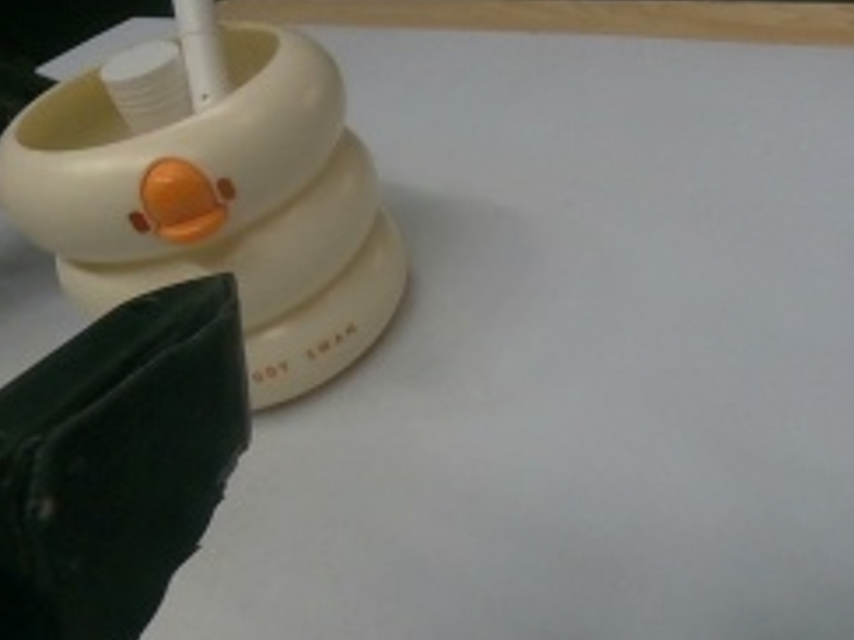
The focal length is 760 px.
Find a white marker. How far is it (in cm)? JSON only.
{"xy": [197, 26], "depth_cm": 22.5}
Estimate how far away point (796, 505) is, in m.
0.19
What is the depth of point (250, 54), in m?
0.25
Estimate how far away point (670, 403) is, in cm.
22.0
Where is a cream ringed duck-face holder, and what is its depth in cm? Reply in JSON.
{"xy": [208, 204], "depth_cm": 19.4}
